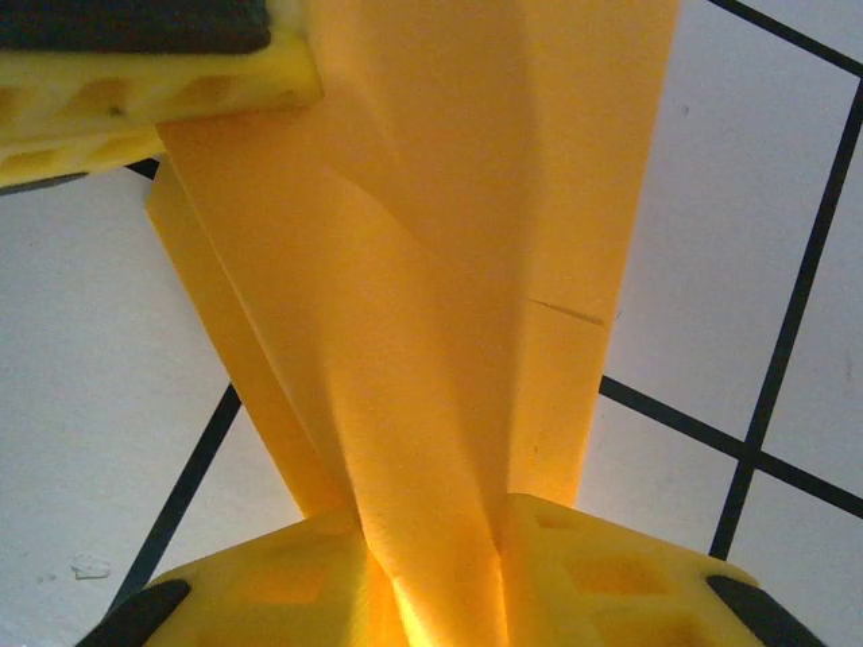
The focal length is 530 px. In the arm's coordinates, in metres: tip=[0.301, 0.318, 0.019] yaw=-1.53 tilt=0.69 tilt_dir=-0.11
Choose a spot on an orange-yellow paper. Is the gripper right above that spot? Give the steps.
Orange-yellow paper: at (414, 236)
Spot straight below the gripper: (441, 524)
Error right in the picture ≈ -0.004 m
Error up in the picture ≈ 0.054 m
Picture right, in the arm's axes = (cos(yaw), sin(yaw)) = (cos(-1.53), sin(-1.53)) = (0.041, -0.999)
Picture up, in the arm's axes = (-sin(yaw), cos(yaw)) = (0.999, 0.041)
Move = error right × picture right + error up × picture up = -0.004 × (0.041, -0.999) + 0.054 × (0.999, 0.041) = (0.054, 0.006) m
New position = tip + move = (0.301, 0.318) + (0.054, 0.006) = (0.355, 0.324) m
Distance to move = √(0.054² + 0.006²) = 0.054 m
Lined up (within 0.02 m)? 0.054 ≥ 0.02, so no
